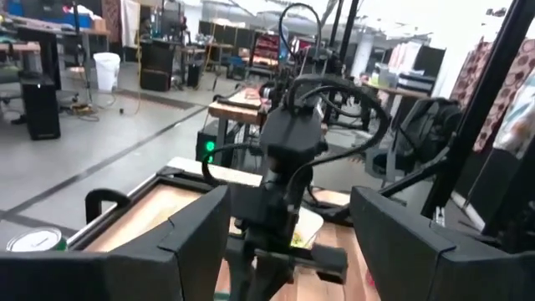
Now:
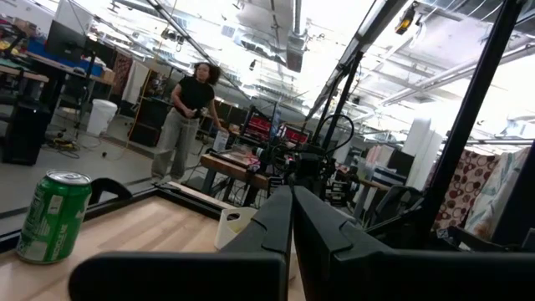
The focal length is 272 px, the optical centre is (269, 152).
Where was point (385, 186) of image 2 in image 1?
[412, 92]
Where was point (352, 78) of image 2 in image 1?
out of view
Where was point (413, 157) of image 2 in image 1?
[443, 51]
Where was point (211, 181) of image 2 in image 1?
[225, 129]
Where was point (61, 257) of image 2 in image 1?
out of view
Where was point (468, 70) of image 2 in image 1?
out of view
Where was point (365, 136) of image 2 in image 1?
[388, 33]
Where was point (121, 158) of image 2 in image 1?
[139, 111]
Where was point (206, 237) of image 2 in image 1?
hidden
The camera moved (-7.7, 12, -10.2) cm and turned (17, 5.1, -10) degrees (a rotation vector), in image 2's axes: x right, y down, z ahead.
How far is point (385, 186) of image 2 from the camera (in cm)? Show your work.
In image 1: (412, 92)
Lens distortion: small
Corrected for the turn = (412, 92) rotated by (-17, -5.1, 10) degrees = (382, 196)
Disparity in y = 196 - 186 = 10 px
Pixels from centre = 196 - 152 = 44 px
Depth = (focal length · move down - pixels from centre · move ahead) / disparity = (272 · 12 - 44 · (-10.2)) / 10 = (3264 - (-448.8)) / 10 = 3712.8 / 10 = 371.3 cm
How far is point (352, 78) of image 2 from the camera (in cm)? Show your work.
In image 1: out of view, so can't triangulate
Depth by eye ≈ 183.7 cm
